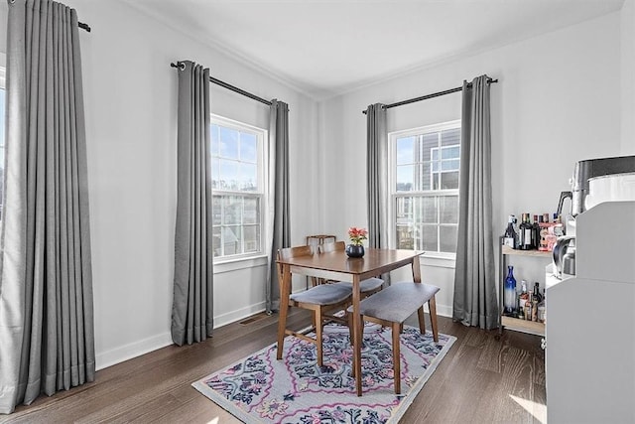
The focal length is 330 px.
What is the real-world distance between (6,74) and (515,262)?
13.1ft

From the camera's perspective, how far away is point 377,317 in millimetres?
2084

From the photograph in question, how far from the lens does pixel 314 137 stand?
14.5 ft

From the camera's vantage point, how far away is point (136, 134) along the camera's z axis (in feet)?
8.41

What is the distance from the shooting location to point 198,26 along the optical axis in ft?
9.21

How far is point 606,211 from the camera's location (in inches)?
43.7

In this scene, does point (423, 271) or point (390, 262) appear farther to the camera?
point (423, 271)

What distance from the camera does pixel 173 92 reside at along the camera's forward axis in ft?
9.23

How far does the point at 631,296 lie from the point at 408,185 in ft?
9.28

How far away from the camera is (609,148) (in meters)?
2.65

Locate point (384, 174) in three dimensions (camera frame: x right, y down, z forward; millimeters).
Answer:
(772, -435, 3818)

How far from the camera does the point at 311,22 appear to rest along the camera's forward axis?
8.99 ft

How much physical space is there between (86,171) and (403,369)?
251 cm

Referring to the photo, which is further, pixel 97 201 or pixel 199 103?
pixel 199 103

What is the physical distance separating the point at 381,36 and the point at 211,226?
2.28 meters

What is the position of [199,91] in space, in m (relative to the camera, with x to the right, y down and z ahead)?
(-1.01, -1.04, 2.86)

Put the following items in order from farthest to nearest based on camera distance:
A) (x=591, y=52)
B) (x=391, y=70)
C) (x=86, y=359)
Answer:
(x=391, y=70) → (x=591, y=52) → (x=86, y=359)

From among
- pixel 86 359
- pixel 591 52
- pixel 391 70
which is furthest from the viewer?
pixel 391 70

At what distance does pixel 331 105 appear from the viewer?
4430 mm

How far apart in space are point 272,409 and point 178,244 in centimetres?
154

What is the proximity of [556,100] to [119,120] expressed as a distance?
358 centimetres

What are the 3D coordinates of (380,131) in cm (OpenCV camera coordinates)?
(73, -93, 382)

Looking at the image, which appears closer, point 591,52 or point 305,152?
point 591,52
